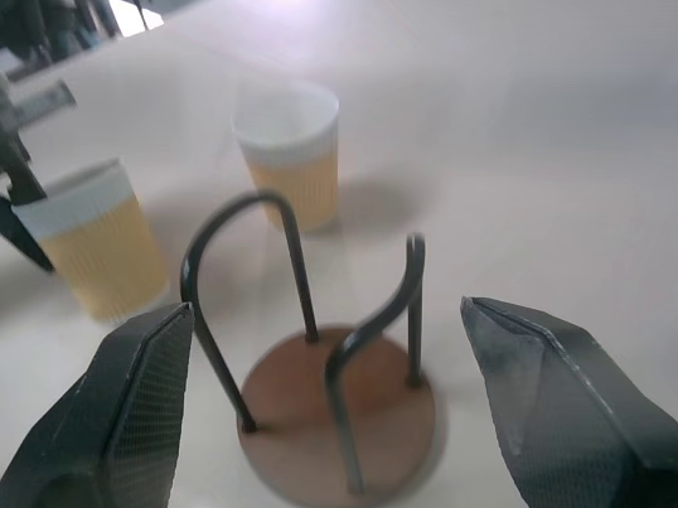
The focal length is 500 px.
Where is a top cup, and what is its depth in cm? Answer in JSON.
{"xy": [285, 153], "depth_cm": 32.5}
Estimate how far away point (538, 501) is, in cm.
7.7
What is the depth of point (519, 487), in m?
0.082
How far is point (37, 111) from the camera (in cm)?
30.1
